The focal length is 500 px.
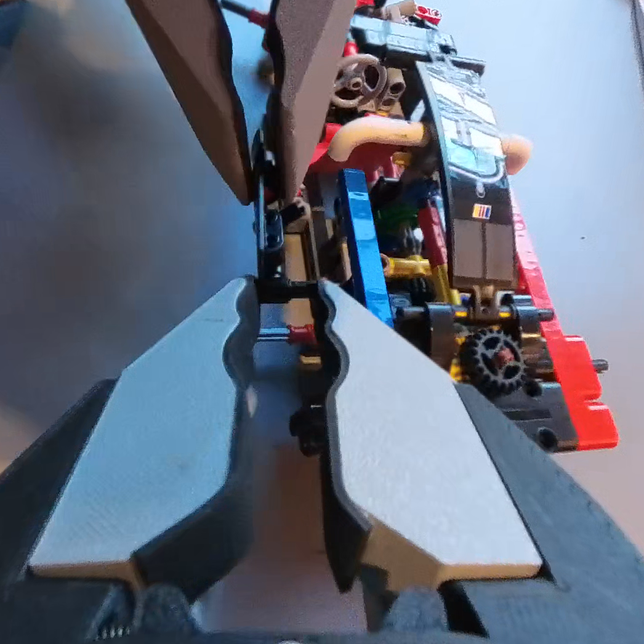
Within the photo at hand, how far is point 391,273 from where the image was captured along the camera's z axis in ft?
0.557

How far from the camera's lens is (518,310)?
0.162 metres

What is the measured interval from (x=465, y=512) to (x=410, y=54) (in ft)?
0.549

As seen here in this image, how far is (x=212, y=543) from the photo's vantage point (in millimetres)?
68

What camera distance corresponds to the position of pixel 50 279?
172mm

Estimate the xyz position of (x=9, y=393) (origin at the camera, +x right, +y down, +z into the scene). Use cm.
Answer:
(-10.2, 2.3, 15.3)

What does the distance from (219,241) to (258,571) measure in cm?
12.4

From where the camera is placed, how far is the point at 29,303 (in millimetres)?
167

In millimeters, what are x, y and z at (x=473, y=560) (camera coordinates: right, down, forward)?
(19, 31, 66)

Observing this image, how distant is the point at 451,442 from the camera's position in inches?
3.29

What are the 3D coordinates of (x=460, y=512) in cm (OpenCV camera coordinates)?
(1.9, 2.7, 7.2)

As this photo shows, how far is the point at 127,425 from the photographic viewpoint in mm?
82

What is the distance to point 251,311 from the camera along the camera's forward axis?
0.121 meters

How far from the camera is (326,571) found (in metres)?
0.163
